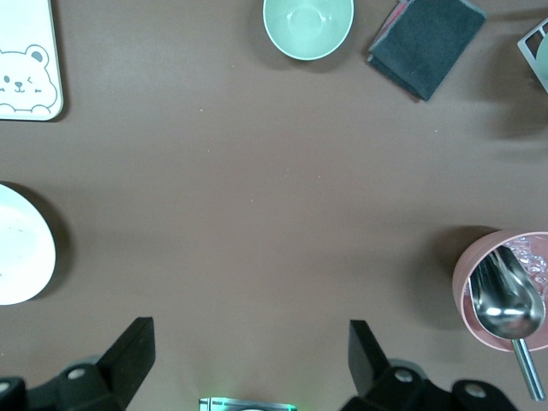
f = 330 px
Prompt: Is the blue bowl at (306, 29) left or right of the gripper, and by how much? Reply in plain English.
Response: Compared with the fingertips, the blue bowl at (306, 29) sits off to the side by 5.8 centimeters to the right.

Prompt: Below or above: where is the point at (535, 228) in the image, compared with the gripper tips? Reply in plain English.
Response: In the image, the point at (535, 228) is above the gripper tips.

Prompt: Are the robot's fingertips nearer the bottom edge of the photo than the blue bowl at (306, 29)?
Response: Yes.

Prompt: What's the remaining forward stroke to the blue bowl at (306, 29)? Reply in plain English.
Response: In the pointing direction, the distance still to close between the jaws and the blue bowl at (306, 29) is 34.2 centimeters.

